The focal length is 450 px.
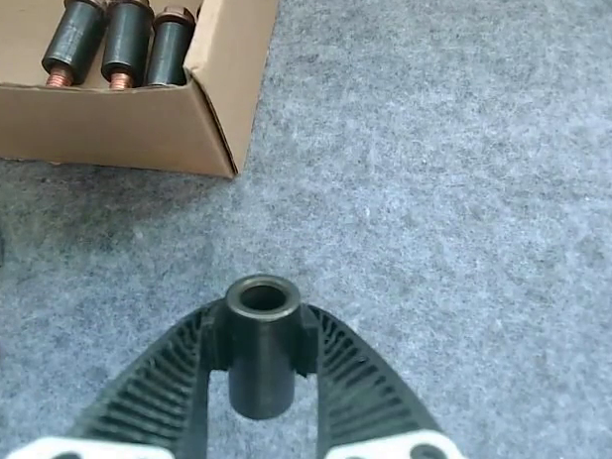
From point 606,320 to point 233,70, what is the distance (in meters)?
0.16

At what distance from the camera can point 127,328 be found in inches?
6.50

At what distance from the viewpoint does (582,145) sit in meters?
0.18

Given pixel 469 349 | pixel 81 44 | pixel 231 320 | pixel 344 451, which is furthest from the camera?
pixel 81 44

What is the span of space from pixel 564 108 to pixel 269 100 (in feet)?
0.41

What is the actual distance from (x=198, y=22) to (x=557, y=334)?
0.15 metres

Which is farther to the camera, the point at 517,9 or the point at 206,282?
the point at 517,9

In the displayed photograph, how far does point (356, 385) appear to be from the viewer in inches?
3.66

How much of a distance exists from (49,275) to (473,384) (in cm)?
16.1

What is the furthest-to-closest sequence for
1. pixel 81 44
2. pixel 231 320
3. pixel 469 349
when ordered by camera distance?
1. pixel 81 44
2. pixel 469 349
3. pixel 231 320

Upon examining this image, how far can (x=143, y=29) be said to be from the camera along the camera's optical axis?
194 mm

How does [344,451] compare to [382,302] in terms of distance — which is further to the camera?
[382,302]

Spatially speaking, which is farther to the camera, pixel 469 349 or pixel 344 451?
pixel 469 349

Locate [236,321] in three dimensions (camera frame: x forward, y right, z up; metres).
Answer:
(0.108, -0.017, -0.022)

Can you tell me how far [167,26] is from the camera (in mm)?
187

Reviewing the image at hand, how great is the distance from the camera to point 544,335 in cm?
15.9

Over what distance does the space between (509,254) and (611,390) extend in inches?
2.13

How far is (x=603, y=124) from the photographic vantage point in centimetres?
18.7

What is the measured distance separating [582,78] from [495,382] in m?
0.14

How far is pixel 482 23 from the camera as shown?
208mm

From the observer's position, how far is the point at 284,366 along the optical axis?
11.5 centimetres

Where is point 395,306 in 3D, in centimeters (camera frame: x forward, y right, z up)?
(16.4, 3.2, -2.8)

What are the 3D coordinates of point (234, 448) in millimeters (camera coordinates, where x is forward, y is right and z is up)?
(151, -24, -73)
